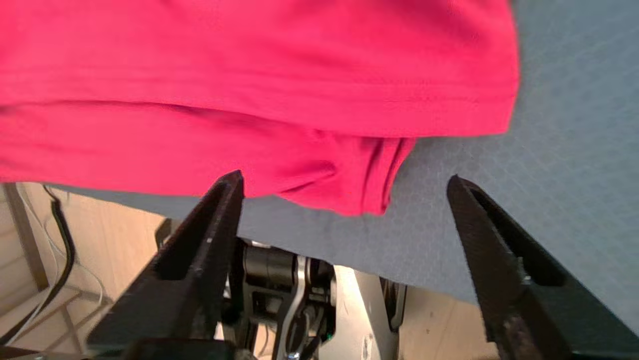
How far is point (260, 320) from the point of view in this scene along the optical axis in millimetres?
746

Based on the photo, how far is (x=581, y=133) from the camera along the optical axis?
14.8 centimetres

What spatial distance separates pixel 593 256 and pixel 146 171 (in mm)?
285

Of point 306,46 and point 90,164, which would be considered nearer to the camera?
point 306,46

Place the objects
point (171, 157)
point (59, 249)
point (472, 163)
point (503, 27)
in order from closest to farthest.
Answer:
point (503, 27)
point (472, 163)
point (171, 157)
point (59, 249)

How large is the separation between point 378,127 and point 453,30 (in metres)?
0.053

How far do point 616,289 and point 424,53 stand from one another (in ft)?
0.555

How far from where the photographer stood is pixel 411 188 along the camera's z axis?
0.613 ft

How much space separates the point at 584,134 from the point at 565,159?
0.014 m

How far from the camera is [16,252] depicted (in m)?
1.313

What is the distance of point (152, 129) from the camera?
0.211 metres

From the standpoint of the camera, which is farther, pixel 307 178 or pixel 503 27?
pixel 307 178

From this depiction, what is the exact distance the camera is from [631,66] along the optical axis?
13.3 centimetres

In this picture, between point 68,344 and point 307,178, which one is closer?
point 307,178

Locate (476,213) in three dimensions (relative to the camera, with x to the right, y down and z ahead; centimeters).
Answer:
(4.6, 0.9, 9.3)

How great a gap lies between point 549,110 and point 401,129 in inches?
2.71

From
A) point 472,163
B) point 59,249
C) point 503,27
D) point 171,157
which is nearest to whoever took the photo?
point 503,27

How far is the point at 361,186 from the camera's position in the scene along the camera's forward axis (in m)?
0.184

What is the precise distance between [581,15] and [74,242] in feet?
5.352

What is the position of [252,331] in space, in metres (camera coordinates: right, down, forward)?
(-0.159, 0.357, 0.765)

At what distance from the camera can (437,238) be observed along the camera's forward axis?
19.9cm

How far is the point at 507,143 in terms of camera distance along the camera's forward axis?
15.9 cm

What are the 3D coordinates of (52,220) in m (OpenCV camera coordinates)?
(-1.072, 0.155, 1.279)
